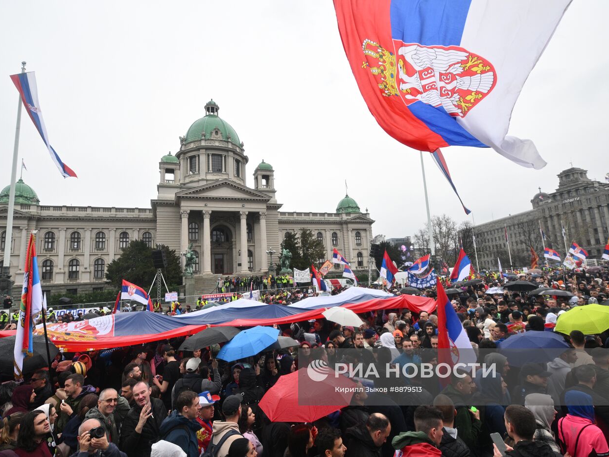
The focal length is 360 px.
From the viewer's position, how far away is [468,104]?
13.8 ft

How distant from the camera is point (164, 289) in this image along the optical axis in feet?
118

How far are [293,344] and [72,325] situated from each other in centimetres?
526

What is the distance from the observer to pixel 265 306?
11.6m

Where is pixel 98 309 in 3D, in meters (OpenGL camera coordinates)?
(-13.78, -5.40, -23.59)

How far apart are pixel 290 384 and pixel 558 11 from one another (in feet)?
15.3

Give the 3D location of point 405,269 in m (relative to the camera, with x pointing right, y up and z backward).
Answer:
(14.80, -6.01, -52.93)

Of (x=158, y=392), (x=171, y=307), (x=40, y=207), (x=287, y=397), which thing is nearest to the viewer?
(x=287, y=397)

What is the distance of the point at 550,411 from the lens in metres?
3.46

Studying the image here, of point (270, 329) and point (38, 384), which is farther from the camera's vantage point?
point (270, 329)

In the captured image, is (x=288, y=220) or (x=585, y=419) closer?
(x=585, y=419)

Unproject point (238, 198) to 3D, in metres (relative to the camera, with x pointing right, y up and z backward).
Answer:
(-8.82, 4.04, -47.57)

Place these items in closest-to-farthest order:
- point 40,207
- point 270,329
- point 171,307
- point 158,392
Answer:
point 158,392 < point 270,329 < point 171,307 < point 40,207

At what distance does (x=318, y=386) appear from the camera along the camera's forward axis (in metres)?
3.84

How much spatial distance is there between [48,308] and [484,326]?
25.1m

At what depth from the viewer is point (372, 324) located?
491 inches

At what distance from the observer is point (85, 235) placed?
4843cm

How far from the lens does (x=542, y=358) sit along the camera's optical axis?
4891 millimetres

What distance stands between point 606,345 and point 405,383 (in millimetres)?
3649

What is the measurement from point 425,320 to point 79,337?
8.07 meters

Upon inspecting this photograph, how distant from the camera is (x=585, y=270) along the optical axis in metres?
29.7

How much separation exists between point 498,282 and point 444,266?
13138 millimetres

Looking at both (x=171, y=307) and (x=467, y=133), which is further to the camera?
(x=171, y=307)
